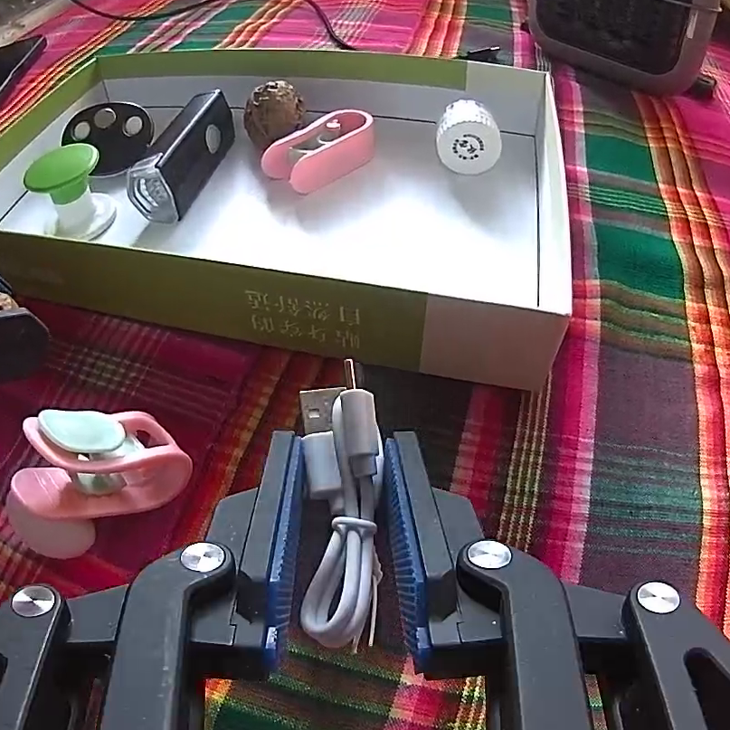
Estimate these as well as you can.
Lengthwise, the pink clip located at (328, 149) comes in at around 4.8 centimetres.
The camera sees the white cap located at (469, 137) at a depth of 21.2 centimetres.
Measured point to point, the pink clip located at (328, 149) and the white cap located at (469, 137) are 5.7 centimetres apart.
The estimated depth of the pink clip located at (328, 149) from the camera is 21.6 centimetres.
